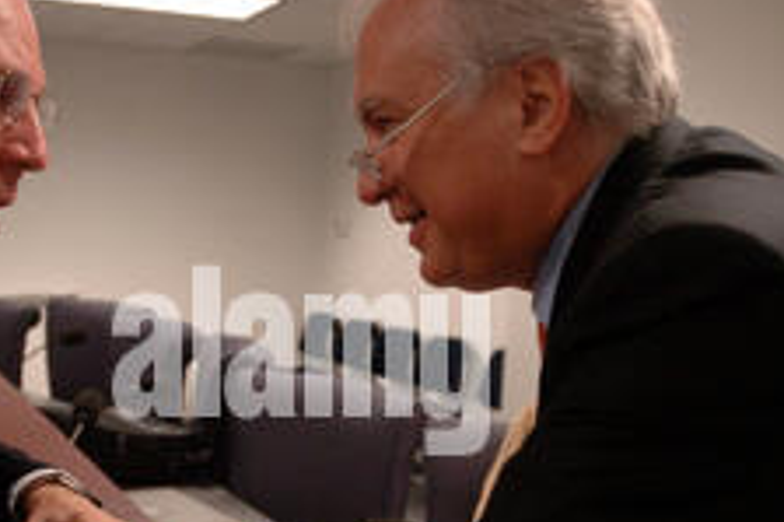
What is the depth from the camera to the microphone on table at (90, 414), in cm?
218.6
